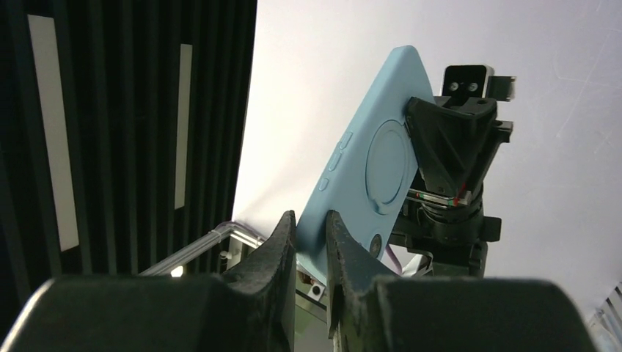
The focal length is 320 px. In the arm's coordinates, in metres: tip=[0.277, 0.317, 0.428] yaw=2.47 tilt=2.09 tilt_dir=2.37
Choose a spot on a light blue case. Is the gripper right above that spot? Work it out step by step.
Light blue case: pixel (370, 170)
Spot straight below the gripper: (312, 218)
Gap right in the image ≈ 0.048 m
Gap up in the image ≈ 0.004 m
Image right, in the arm's axes = (cos(yaw), sin(yaw)) = (cos(2.47), sin(2.47)) = (-0.783, 0.622)
Image up, in the arm's axes = (-sin(yaw), cos(yaw)) = (-0.622, -0.783)
Move = gap right × image right + gap up × image up = 0.048 × (-0.783, 0.622) + 0.004 × (-0.622, -0.783) = (-0.040, 0.027) m
New position = tip + move = (0.277, 0.317) + (-0.040, 0.027) = (0.237, 0.344) m
Distance to move = √((-0.040)² + 0.027²) = 0.048 m
Lined up (within 0.02 m)? 0.048 ≥ 0.02, so no
